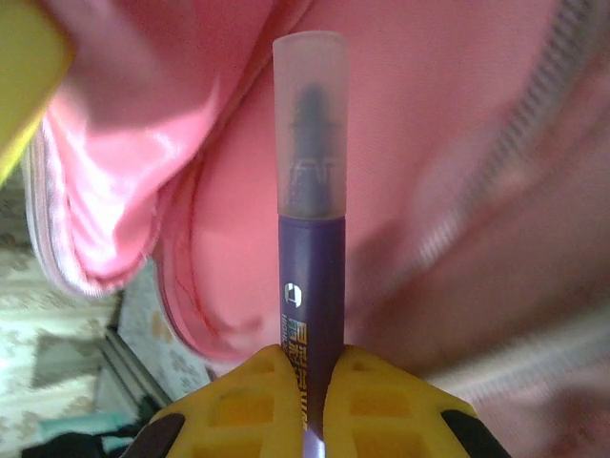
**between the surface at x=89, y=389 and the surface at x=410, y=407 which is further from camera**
The surface at x=89, y=389.

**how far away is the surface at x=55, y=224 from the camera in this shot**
12.0 cm.

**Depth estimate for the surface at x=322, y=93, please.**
7.4 cm.

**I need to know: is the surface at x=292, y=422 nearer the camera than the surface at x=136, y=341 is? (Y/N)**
Y.

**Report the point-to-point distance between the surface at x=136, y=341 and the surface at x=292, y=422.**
56.7 cm.

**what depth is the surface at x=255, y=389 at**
7.2 cm.

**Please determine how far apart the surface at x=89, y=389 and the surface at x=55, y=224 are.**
69.0 cm.

